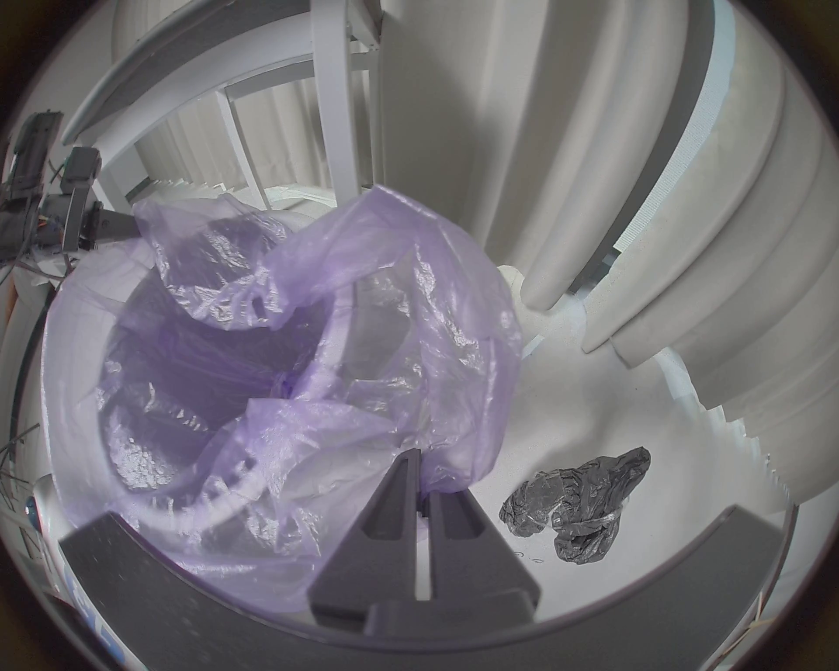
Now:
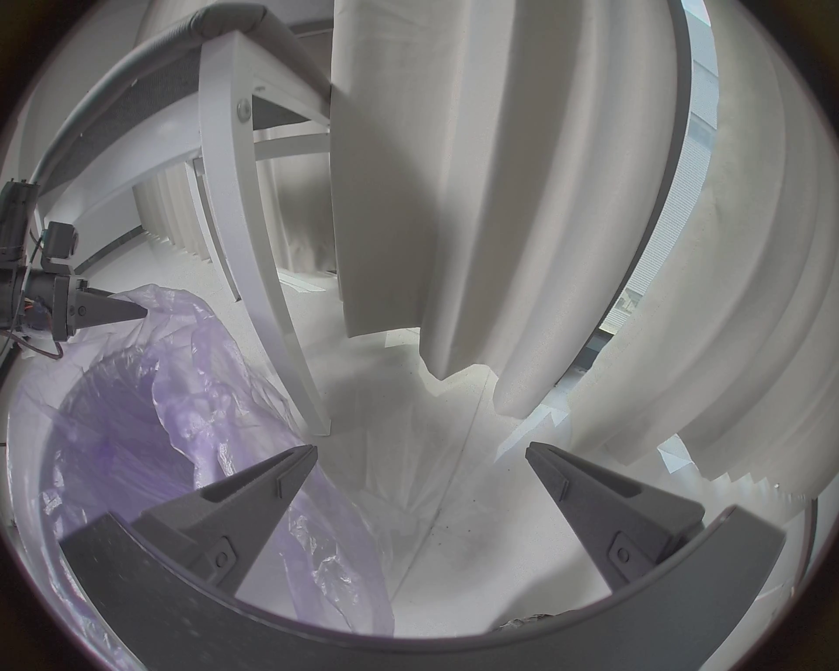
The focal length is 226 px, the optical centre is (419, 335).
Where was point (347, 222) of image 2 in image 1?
[394, 130]
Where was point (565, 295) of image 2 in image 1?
[586, 195]
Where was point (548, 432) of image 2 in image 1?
[565, 330]
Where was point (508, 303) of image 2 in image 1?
[538, 206]
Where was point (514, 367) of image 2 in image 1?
[541, 261]
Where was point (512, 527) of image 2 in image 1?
[534, 401]
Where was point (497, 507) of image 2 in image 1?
[521, 383]
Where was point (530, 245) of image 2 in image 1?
[560, 155]
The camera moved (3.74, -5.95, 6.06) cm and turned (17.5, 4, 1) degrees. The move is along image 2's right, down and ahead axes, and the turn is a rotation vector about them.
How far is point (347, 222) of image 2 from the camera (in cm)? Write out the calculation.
Match in image 1: (394, 130)
Lens distortion: too large to triangulate
Depth by eye ≈ 29.7 cm
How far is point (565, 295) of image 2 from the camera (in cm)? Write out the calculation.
Match in image 1: (586, 195)
Lens distortion: too large to triangulate
Depth by eye ≈ 19.5 cm
